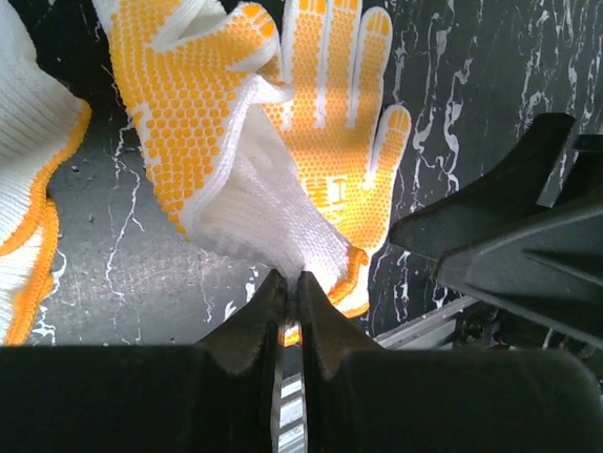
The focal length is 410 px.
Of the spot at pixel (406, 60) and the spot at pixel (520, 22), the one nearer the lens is the spot at pixel (406, 60).
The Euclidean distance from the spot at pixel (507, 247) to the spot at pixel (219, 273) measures 16.8 cm.
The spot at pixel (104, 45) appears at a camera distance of 18.9 cm.
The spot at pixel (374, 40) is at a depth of 27.7 cm.
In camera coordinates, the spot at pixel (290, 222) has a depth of 15.8 cm.
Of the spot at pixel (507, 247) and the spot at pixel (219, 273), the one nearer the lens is the spot at pixel (507, 247).
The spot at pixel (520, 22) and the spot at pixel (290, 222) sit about 35.6 cm from each other.
